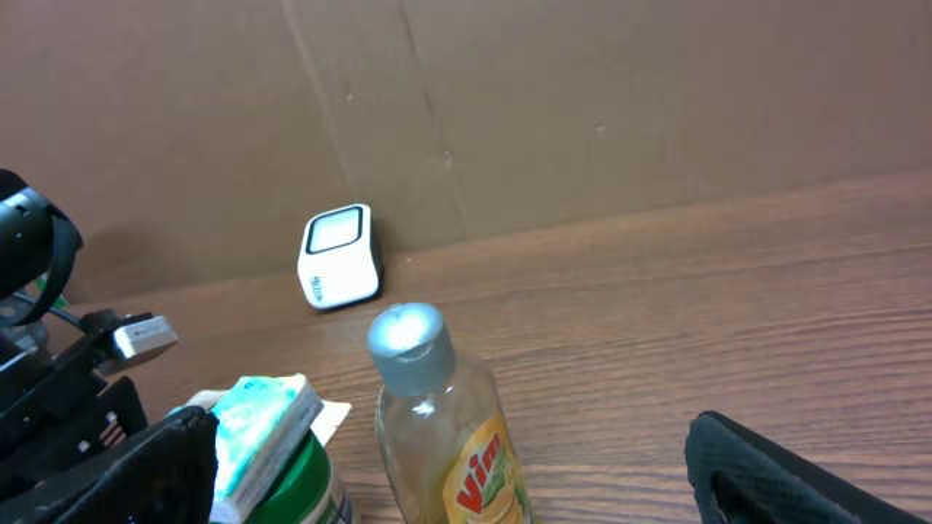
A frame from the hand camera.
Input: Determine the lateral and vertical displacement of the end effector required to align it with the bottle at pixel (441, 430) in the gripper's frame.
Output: Left: 0.008 m / down: 0.066 m.
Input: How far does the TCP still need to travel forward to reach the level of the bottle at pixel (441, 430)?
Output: 0.069 m.
